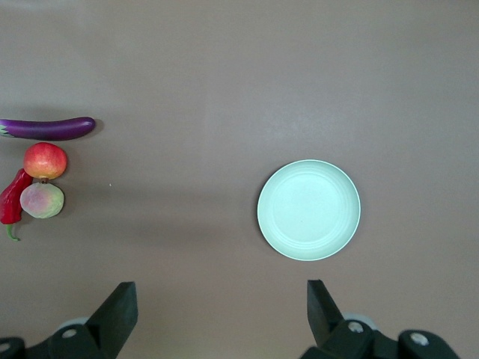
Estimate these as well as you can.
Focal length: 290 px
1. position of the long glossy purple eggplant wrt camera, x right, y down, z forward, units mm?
[-366, -111, 617]
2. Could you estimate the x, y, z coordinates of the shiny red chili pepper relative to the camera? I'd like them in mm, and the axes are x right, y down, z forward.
[-495, 61, 616]
